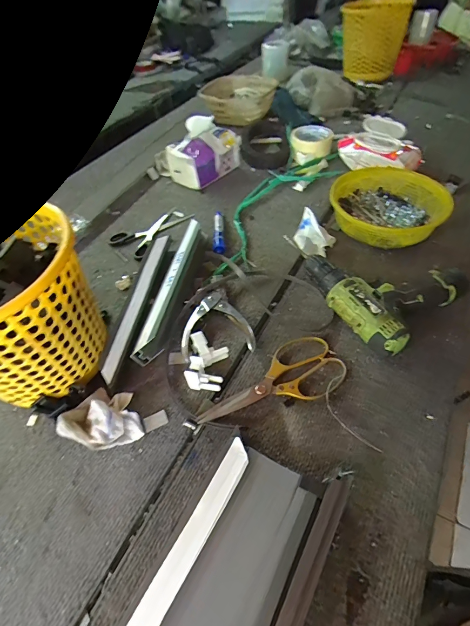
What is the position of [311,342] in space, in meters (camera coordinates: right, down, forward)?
(0.109, 0.042, 0.490)

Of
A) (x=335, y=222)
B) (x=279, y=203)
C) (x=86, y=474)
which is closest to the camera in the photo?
(x=86, y=474)

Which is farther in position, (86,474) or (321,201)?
(321,201)

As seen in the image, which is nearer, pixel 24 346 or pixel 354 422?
pixel 24 346

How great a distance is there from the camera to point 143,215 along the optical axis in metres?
0.733

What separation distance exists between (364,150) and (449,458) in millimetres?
1315

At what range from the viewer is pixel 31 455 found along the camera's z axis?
0.412 meters

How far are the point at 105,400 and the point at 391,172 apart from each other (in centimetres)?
65.6

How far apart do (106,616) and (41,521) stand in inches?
4.57

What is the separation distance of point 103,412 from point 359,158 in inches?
28.96

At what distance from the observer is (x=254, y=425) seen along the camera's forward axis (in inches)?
16.58

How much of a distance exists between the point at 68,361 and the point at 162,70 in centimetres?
213.4

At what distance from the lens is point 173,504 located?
14.49 inches

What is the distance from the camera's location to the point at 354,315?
47.3 centimetres

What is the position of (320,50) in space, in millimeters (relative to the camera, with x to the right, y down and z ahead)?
(334, -1031, 1354)

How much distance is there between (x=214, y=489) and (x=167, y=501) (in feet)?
0.187

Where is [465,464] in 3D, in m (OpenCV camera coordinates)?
(0.936, 0.618, 1.403)

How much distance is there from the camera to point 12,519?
36.9cm

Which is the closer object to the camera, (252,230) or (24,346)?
(24,346)

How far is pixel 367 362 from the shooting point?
0.469 meters

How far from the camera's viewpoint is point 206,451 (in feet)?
1.317

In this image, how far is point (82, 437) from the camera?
15.66 inches

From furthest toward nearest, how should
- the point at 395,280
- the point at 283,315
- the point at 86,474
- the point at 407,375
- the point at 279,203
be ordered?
1. the point at 279,203
2. the point at 395,280
3. the point at 283,315
4. the point at 407,375
5. the point at 86,474
